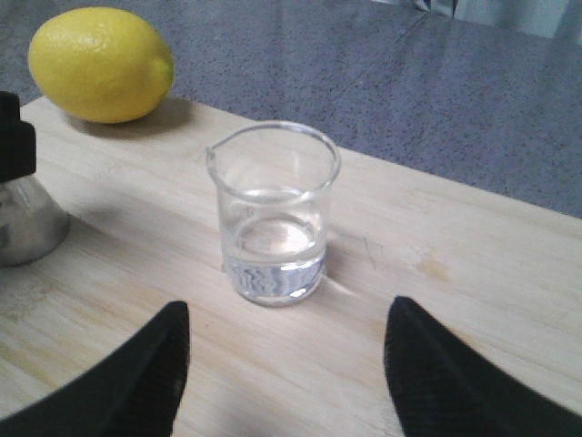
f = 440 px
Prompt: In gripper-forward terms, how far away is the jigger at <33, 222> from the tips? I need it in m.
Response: Around 0.088 meters forward.

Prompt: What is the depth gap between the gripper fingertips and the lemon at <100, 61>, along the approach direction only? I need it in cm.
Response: 15.9 centimeters ahead.

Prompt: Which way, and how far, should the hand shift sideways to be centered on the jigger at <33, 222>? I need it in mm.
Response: 115 millimeters left, more or less.

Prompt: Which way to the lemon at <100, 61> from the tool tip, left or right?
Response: Left, as far as I can tell.

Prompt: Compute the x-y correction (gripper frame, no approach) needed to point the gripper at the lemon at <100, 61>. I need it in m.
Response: Move 0.103 meters left and 0.060 meters up.

